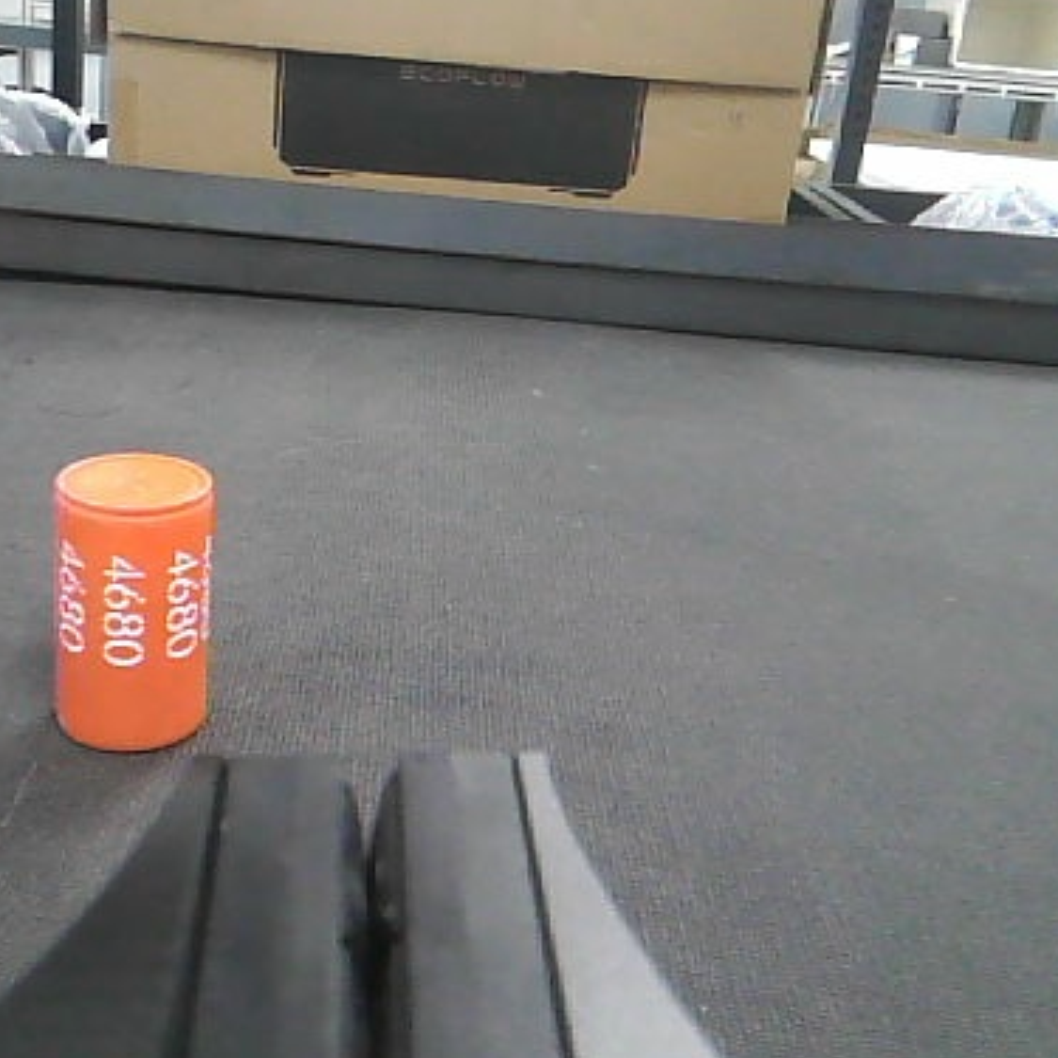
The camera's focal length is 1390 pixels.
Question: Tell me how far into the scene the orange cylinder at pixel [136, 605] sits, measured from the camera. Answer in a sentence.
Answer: The orange cylinder at pixel [136, 605] appears at a camera distance of 388 millimetres.

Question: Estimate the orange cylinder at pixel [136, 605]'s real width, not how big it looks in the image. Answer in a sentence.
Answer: Edge to edge, the orange cylinder at pixel [136, 605] spans 44 millimetres.

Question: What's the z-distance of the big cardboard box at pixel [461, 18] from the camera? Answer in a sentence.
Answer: In camera coordinates, the big cardboard box at pixel [461, 18] has a depth of 884 millimetres.

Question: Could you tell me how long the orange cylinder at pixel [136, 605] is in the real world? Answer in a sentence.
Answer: At full length, the orange cylinder at pixel [136, 605] measures close to 87 millimetres.

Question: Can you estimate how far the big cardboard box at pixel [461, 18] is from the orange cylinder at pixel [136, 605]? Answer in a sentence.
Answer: Taking depth into account, the orange cylinder at pixel [136, 605] and the big cardboard box at pixel [461, 18] are 602 millimetres apart.

